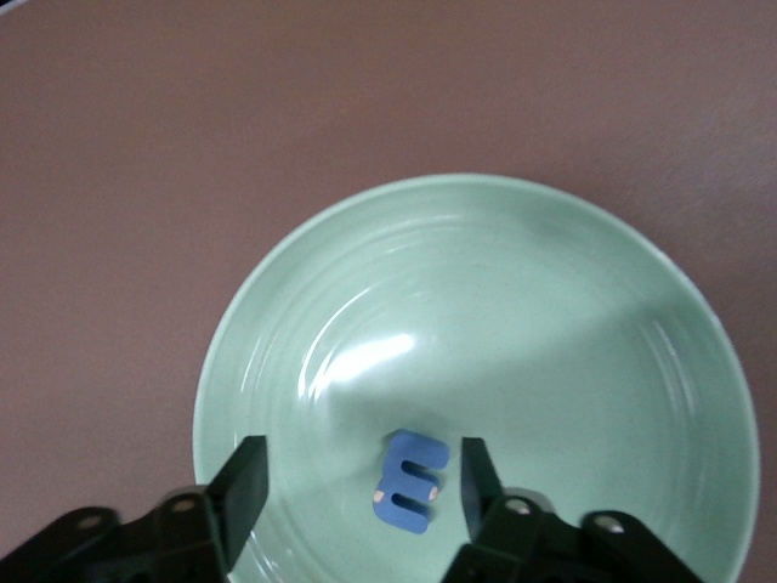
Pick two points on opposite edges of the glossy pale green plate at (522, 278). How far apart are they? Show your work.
True size ≈ 19.2 cm
Edge pixels: (200, 378), (744, 378)
Apparent size = 744 − 200 = 544 px
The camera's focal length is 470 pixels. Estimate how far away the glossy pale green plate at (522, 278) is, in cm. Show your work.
Depth = focal length × true size / apparent size = 470 × 19.2 / 544 = 16.6 cm
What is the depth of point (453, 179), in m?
0.169
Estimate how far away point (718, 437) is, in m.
0.161
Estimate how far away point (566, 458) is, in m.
0.183
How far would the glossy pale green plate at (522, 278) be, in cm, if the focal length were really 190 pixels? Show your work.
Depth = focal length × true size / apparent size = 190 × 19.2 / 544 = 6.7 cm
